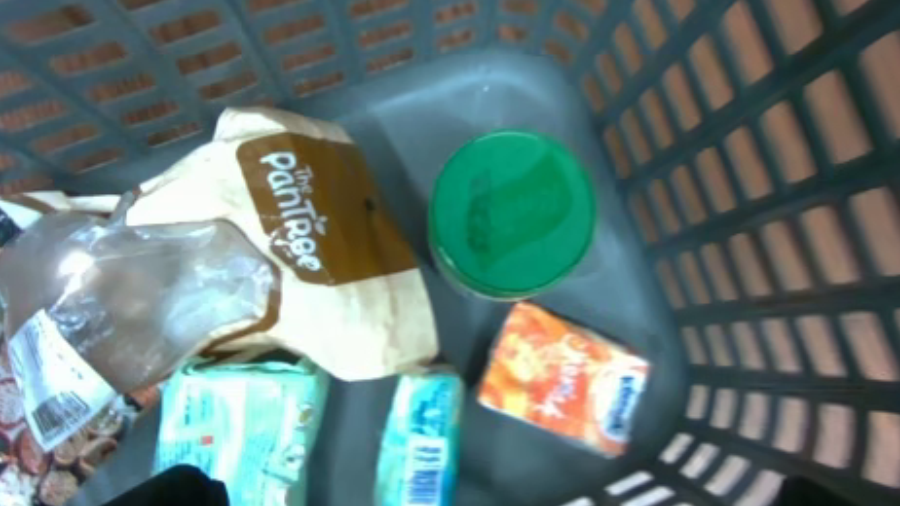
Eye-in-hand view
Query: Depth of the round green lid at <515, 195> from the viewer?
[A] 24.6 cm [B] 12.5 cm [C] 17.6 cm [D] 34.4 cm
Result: A
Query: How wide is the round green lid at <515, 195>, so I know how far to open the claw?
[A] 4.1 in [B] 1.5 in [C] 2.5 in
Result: C
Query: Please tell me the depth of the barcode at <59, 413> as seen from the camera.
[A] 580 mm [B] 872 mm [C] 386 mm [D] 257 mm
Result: D
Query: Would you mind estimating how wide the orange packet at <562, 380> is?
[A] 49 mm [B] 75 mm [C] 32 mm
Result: A
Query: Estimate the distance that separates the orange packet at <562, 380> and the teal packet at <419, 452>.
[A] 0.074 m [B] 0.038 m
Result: A
